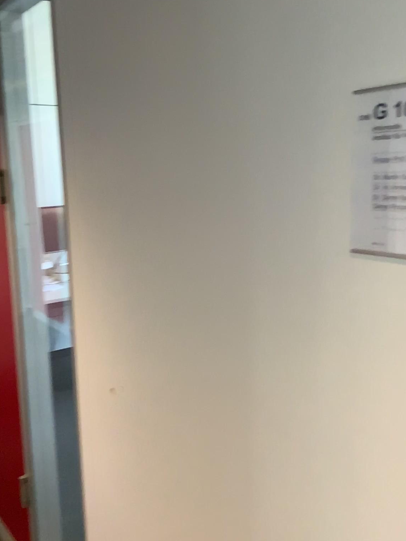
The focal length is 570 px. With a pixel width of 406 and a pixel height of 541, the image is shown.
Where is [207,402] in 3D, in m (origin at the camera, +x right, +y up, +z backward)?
(0.01, -0.26, -1.12)

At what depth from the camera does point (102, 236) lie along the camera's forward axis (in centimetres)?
138

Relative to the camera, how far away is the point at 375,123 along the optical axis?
2.33 ft

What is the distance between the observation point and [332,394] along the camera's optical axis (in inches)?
33.1

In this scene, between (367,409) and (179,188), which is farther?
(179,188)

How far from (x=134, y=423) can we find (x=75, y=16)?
0.99m

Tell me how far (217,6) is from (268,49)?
15cm

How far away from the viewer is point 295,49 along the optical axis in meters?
0.81

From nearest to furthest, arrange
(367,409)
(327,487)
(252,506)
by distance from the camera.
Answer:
(367,409)
(327,487)
(252,506)

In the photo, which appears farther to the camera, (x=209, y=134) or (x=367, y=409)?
(x=209, y=134)

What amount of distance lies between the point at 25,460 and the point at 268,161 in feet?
5.64

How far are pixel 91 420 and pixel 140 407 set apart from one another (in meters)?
0.30

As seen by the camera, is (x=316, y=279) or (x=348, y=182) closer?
(x=348, y=182)

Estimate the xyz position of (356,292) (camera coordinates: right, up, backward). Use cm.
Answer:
(21, -3, -78)

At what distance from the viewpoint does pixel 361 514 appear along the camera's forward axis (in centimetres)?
83

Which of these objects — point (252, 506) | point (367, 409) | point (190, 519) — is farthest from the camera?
point (190, 519)

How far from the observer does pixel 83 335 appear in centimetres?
155

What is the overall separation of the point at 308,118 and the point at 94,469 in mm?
1193

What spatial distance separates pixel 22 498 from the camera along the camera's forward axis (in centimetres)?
221

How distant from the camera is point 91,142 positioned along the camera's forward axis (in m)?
1.36

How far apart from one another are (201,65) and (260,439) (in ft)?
2.17

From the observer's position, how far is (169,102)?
1.08 metres

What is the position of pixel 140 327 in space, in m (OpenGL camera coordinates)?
(-0.14, -0.13, -1.29)
